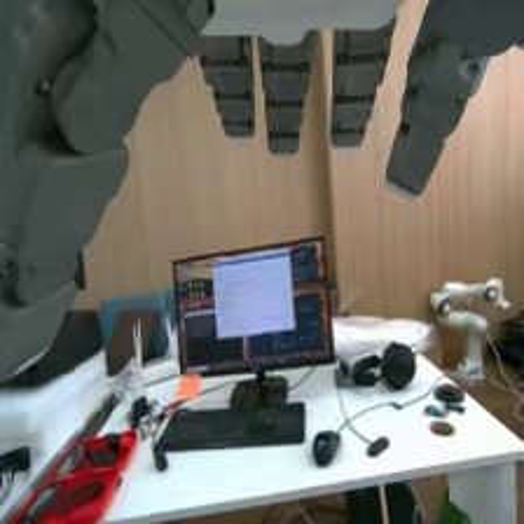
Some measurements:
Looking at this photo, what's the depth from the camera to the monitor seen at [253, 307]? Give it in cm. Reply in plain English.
From the viewpoint of this photo, the monitor seen at [253, 307] is 109.6 cm away.
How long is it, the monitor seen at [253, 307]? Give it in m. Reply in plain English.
From one end to the other, the monitor seen at [253, 307] is roughly 0.527 m.
